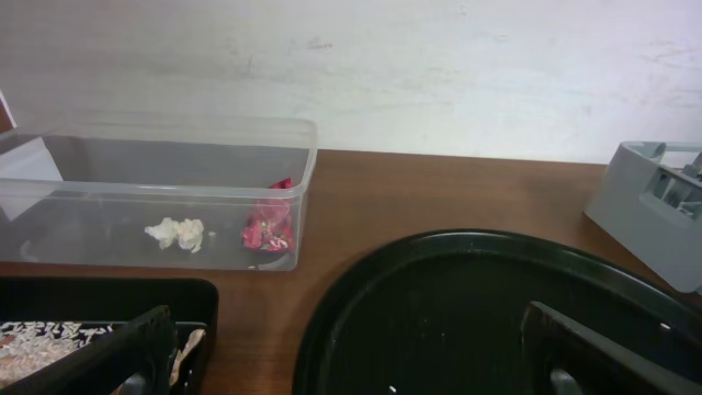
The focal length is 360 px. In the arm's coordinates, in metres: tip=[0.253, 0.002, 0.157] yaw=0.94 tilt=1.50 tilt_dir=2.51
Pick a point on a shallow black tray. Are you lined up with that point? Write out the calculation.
Shallow black tray: at (412, 333)
Where the gripper would land if lowered straight down: below the picture
Error right in the picture ≈ 0.062 m
Error up in the picture ≈ 0.136 m
Picture right, in the arm's axes = (cos(yaw), sin(yaw)) = (cos(0.94), sin(0.94)) = (0.590, 0.808)
Picture up, in the arm's axes = (-sin(yaw), cos(yaw)) = (-0.808, 0.590)
Move = error right * picture right + error up * picture up = 0.062 * (0.590, 0.808) + 0.136 * (-0.808, 0.590) = (-0.073, 0.130) m
Goal = tip + move = (0.253, 0.002) + (-0.073, 0.130) = (0.180, 0.132) m
Distance to move = sqrt((-0.073)^2 + 0.130^2) = 0.149 m
Lined up (within 0.02 m)? 0.149 >= 0.02, so no
